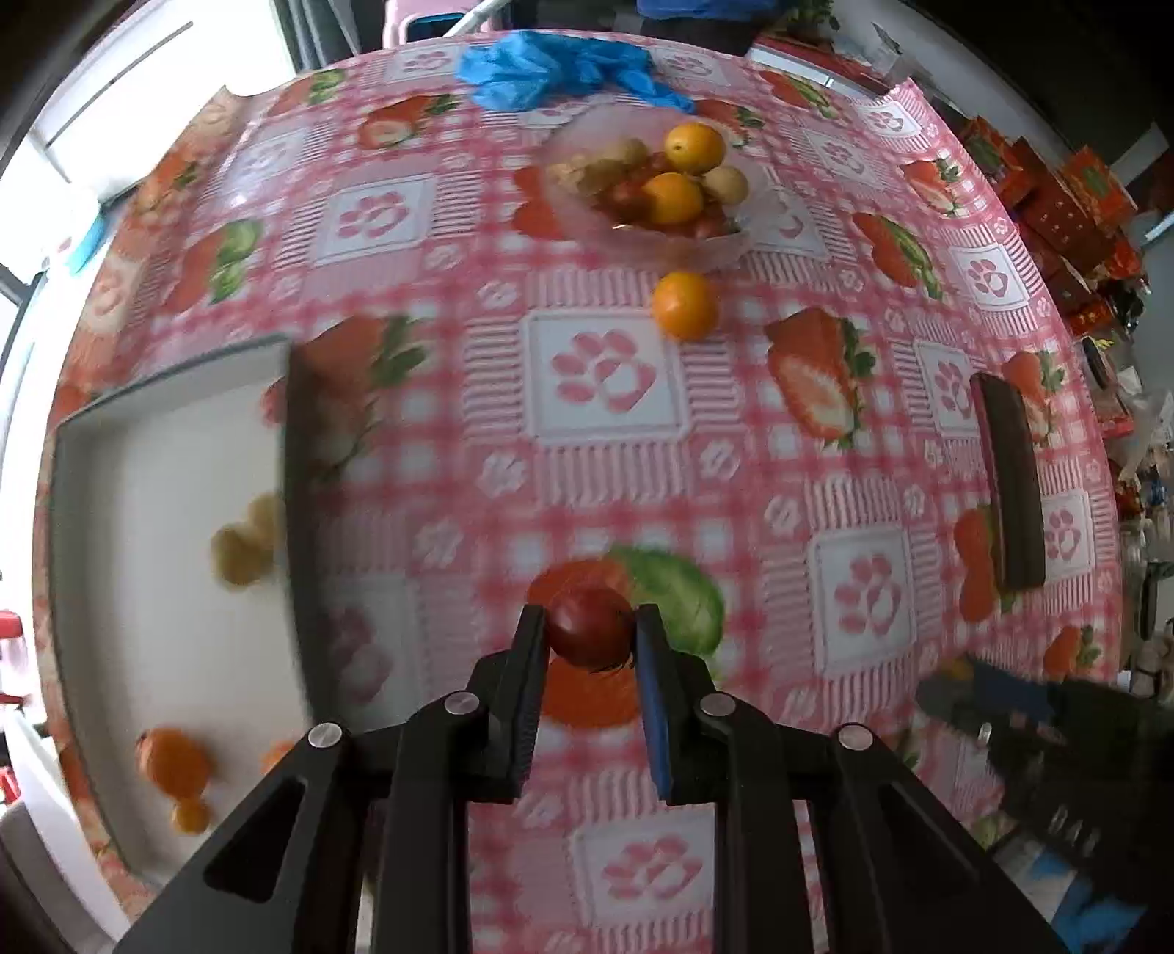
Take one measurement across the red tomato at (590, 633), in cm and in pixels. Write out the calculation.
Actual span: about 2.2 cm
Opposite edges: (590, 585), (590, 670)
Span in pixels = 670 - 585 = 85 px
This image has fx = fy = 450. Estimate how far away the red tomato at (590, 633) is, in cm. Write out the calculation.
Depth = focal length * actual span / span in pixels = 450 * 2.2 / 85 = 11.6 cm
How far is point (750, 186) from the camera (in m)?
0.202
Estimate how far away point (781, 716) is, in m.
0.190
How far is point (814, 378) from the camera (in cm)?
22.5
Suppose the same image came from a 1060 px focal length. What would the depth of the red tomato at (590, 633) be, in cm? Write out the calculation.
Depth = focal length * actual span / span in pixels = 1060 * 2.2 / 85 = 27.4 cm
